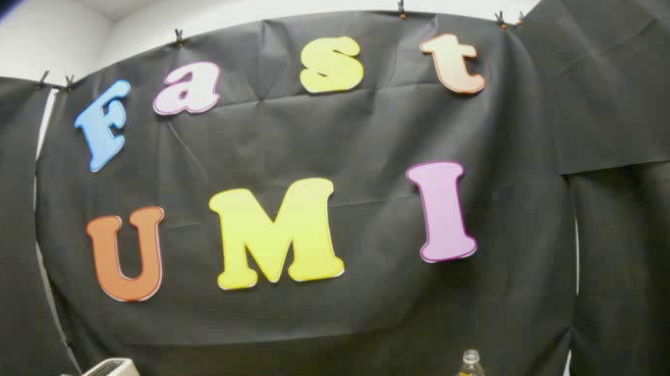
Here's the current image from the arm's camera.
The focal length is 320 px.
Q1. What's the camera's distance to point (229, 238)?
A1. About 81.8 centimetres.

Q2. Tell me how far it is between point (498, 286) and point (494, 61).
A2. About 87.7 centimetres.

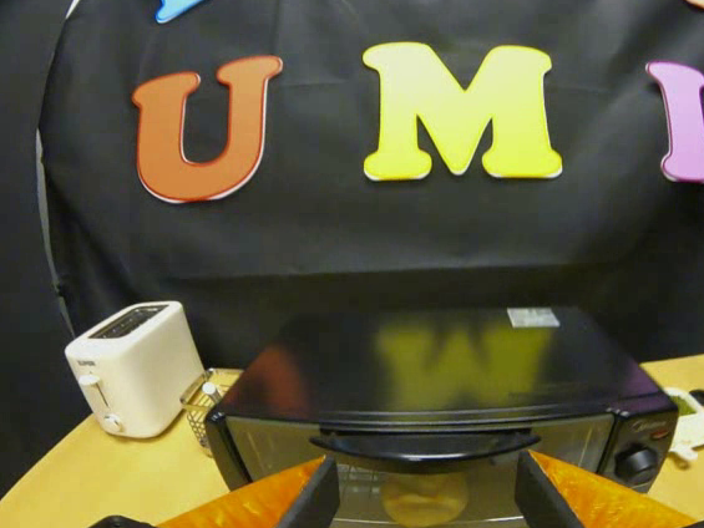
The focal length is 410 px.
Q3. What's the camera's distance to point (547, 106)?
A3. About 54.1 centimetres.

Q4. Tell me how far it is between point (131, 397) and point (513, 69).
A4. About 76.8 centimetres.

